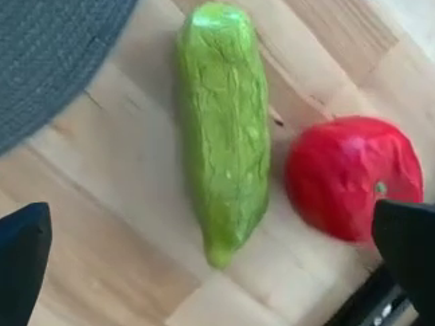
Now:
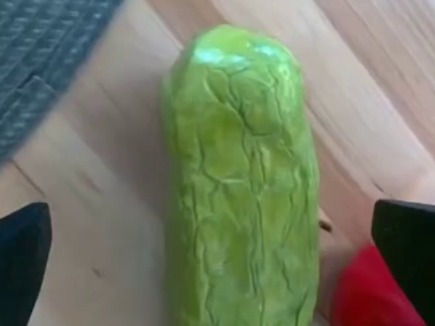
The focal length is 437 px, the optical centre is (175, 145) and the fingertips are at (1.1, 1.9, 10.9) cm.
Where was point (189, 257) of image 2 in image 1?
[197, 134]
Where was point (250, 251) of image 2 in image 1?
[229, 127]
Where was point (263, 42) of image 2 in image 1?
[231, 11]
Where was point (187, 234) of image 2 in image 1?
[195, 120]
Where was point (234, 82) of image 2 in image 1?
[216, 35]
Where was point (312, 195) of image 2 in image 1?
[263, 96]
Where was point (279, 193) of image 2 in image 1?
[244, 95]
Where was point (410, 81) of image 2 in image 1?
[328, 24]
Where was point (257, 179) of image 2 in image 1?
[231, 87]
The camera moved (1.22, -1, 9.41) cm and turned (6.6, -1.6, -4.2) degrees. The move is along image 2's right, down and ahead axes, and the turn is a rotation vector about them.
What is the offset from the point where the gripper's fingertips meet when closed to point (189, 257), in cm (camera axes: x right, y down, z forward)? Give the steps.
Match in image 1: (197, 134)
Lens distortion: small
With the camera's turn undone = (197, 134) rotated by (-6.6, 1.6, 4.2) degrees = (208, 187)
Disparity in y = 187 - 257 = -70 px
Pixels from centre = 187 - 145 = 42 px
Depth = (focal length · move down - pixels from centre · move ahead) / disparity = (437 · (-1) - 42 · 9.41) / (-70) = (-437 - 395.22) / (-70) = -832.22 / (-70) = 11.9 cm
Right of the camera = (x - centre x) · depth / focal length = (189 - 175) · 11.9 / 437 = 0.4 cm
Down from the camera = (y - centre y) · depth / focal length = (257 - 145) · 11.9 / 437 = 3.0 cm
Offset = (right, down, depth) - fingertips = (0.4, 3.0, 11.9) - (1.1, 1.9, 10.9) = (-0.7, 1.1, 1.0) cm
Between the fingers? maybe
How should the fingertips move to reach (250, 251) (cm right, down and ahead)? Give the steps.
Match in image 1: (229, 127)
Lens distortion: small
With the camera's turn undone = (229, 127) rotated by (-6.6, 1.6, 4.2) degrees = (241, 182)
Disparity in y = 182 - 251 = -69 px
Pixels from centre = 182 - 145 = 37 px
Depth = (focal length · move down - pixels from centre · move ahead) / disparity = (437 · (-1) - 37 · 9.41) / (-69) = (-437 - 348.17) / (-69) = -785.17 / (-69) = 11.4 cm
Right of the camera = (x - centre x) · depth / focal length = (250 - 175) · 11.4 / 437 = 2.0 cm
Down from the camera = (y - centre y) · depth / focal length = (251 - 145) · 11.4 / 437 = 2.8 cm
Offset = (right, down, depth) - fingertips = (2.0, 2.8, 11.4) - (1.1, 1.9, 10.9) = (0.9, 0.9, 0.5) cm
Between the fingers? maybe
